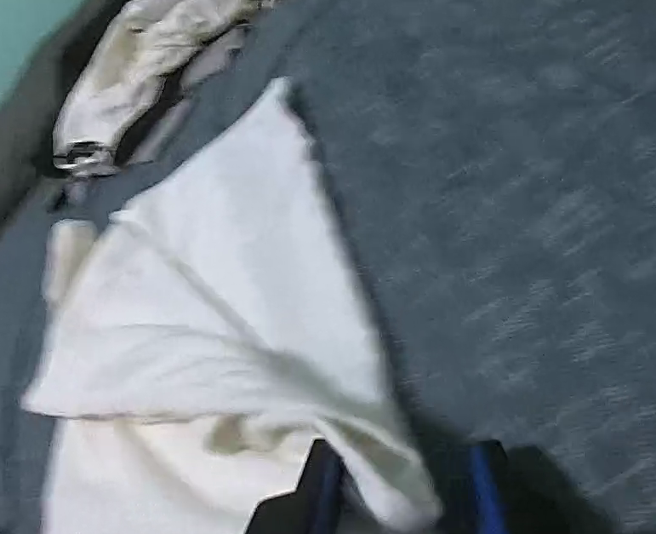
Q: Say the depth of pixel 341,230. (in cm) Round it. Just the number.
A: 22
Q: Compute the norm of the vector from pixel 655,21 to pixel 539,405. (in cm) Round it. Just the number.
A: 16
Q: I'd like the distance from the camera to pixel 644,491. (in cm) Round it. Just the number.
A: 9
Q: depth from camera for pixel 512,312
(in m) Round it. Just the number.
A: 0.14
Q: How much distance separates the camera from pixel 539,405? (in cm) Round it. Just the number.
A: 12
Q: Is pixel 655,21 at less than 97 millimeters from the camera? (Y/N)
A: N.
